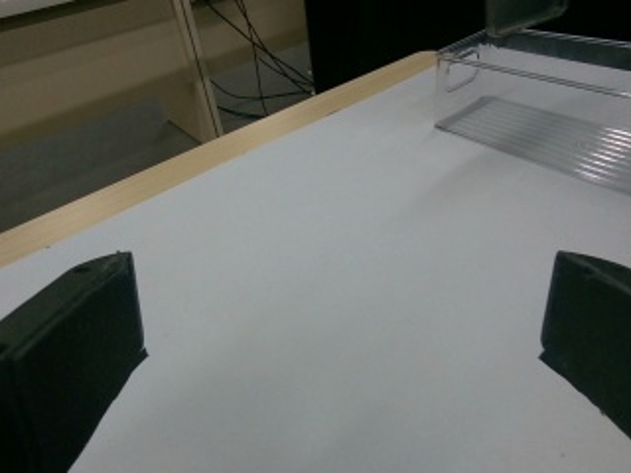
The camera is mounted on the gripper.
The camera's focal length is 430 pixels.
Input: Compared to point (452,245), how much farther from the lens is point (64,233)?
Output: 0.093 m
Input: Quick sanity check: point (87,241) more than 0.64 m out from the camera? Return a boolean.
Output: False
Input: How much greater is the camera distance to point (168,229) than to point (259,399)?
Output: 0.126 m
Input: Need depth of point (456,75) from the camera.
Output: 0.414 m
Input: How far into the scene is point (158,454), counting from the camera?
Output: 0.213 m
